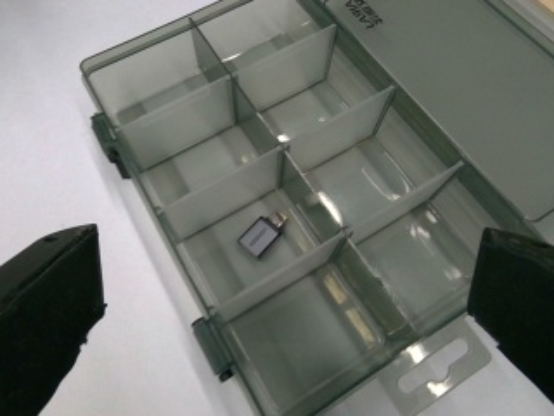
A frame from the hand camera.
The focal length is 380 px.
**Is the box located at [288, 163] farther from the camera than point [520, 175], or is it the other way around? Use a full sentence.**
Measured from the camera, the farther of the box located at [288, 163] and point [520, 175] is point [520, 175].

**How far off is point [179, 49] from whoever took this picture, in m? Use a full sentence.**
Relative to the camera, point [179, 49] sits at a depth of 0.209 metres.

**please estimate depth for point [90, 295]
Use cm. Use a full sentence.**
Measured from the camera, point [90, 295] is 8.0 centimetres away.

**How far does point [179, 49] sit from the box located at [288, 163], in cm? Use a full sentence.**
Measured point to point, the box located at [288, 163] and point [179, 49] are 9.9 centimetres apart.

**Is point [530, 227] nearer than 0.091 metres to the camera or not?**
Nope.

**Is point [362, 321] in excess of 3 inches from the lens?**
Yep.

